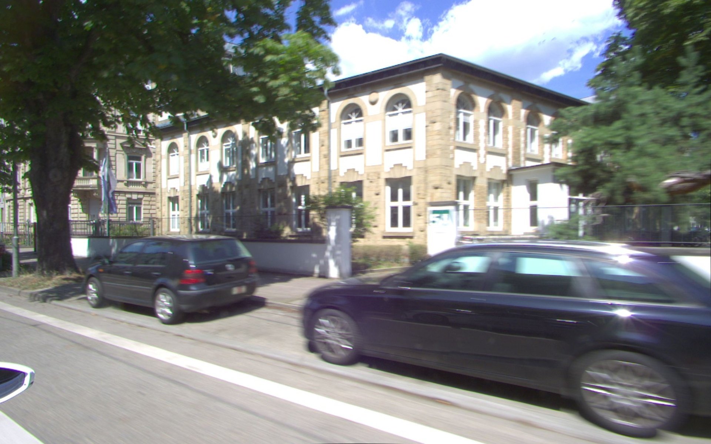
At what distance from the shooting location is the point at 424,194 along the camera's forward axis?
1510 cm

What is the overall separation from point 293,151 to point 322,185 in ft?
9.37

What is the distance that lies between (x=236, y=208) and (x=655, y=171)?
19.5m

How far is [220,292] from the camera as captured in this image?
6091mm

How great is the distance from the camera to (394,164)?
15903 millimetres

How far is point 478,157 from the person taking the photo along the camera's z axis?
629 inches

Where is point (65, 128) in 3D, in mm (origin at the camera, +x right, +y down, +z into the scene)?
(-8099, -2693, 10128)

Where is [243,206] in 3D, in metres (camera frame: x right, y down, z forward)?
(-6.39, -1.23, 20.66)

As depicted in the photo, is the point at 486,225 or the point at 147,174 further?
the point at 147,174

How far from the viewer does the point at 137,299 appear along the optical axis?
6.61 metres

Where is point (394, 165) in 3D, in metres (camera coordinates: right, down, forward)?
(1.67, -2.62, 15.73)

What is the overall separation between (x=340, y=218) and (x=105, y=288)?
17.9 feet

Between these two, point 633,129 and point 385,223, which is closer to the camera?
point 633,129

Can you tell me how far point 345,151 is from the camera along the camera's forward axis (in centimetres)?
1744

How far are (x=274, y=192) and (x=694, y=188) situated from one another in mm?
17345

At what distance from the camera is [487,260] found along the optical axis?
142 inches

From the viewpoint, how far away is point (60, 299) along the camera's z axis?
26.8 ft

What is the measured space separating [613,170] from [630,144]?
0.77 m

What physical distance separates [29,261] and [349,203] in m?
15.8

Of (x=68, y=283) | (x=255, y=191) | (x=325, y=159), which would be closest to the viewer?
(x=68, y=283)

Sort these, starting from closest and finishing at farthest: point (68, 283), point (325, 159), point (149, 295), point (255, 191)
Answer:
point (149, 295) → point (68, 283) → point (325, 159) → point (255, 191)

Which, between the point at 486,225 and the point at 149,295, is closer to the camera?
the point at 149,295

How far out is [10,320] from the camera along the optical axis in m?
6.40
